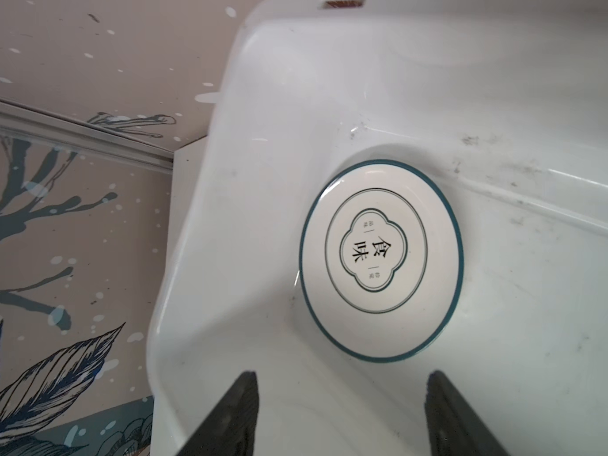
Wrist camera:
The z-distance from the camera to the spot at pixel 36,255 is 554 mm.
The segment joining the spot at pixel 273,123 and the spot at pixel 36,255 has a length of 509 mm.
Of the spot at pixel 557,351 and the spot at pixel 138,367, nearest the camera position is the spot at pixel 557,351.
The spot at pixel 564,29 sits 98 mm from the camera.
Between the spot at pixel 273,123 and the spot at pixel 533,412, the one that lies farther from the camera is the spot at pixel 273,123.
